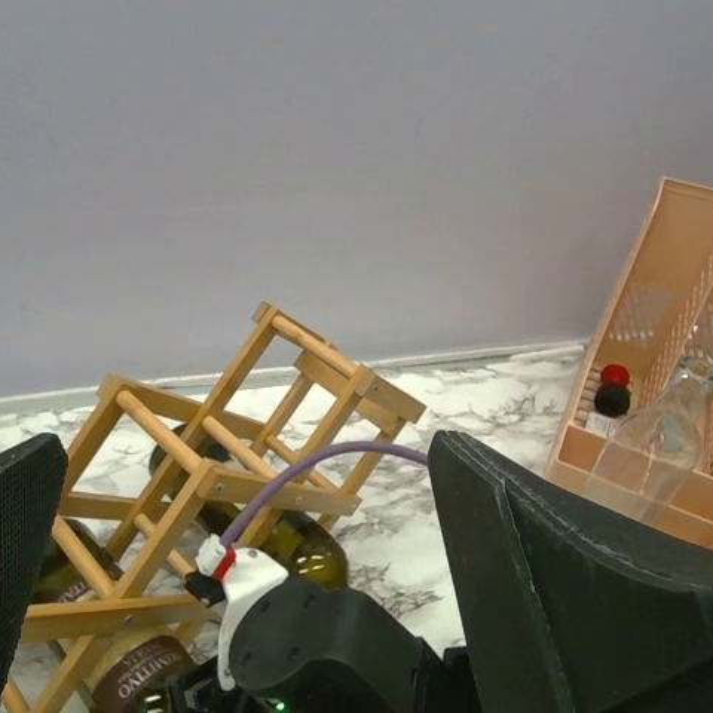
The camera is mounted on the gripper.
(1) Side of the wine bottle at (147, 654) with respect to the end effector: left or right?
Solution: Measured against the claw, the wine bottle at (147, 654) lies left.
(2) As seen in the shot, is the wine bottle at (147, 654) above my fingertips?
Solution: No.
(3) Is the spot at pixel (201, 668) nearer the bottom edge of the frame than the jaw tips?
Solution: Yes.
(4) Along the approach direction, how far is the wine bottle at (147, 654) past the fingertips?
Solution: The gripper's remaining advance to be level with the wine bottle at (147, 654) is 5.3 centimetres.
